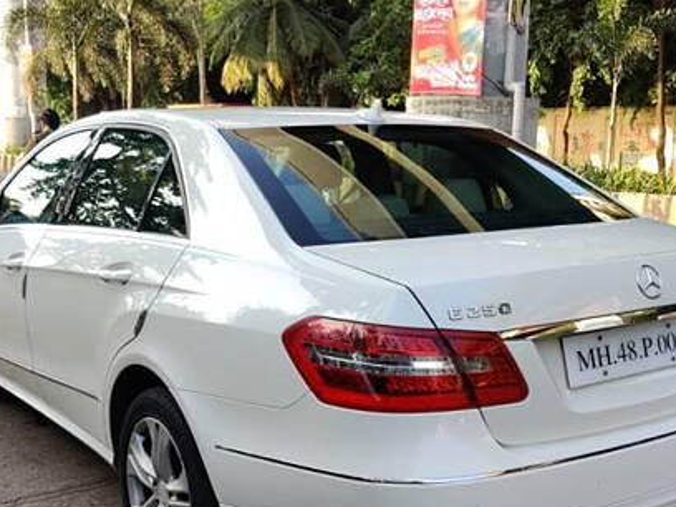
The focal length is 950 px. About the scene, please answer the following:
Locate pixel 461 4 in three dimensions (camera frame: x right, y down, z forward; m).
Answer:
(1.16, -2.34, 8.94)

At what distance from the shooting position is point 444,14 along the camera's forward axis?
909cm

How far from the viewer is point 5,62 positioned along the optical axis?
31700 millimetres

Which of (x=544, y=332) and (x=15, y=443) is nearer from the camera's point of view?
(x=544, y=332)

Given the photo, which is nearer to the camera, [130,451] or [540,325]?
[540,325]

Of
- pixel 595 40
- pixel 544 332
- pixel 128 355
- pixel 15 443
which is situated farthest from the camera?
pixel 595 40

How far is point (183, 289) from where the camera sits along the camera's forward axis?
2.90 meters

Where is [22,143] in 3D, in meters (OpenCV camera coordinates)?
(-10.52, -3.67, 32.42)

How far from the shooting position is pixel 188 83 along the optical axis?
4435cm

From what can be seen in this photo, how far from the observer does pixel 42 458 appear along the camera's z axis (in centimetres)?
431

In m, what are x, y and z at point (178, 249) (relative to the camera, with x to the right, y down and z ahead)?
(-0.50, -0.01, 3.04)

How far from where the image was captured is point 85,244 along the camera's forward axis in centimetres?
356

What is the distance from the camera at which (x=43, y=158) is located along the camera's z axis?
4.40m

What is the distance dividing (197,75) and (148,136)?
41.0 metres

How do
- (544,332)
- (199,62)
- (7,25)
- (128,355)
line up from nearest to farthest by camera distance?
(544,332)
(128,355)
(7,25)
(199,62)

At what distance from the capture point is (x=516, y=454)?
7.65ft

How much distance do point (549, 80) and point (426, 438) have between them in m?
28.8

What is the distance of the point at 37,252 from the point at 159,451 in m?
1.23

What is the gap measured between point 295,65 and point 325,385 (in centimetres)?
3467

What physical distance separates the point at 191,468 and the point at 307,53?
3204cm

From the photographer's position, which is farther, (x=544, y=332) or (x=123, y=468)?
(x=123, y=468)

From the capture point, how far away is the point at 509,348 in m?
2.36

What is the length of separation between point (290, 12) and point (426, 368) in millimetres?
33186
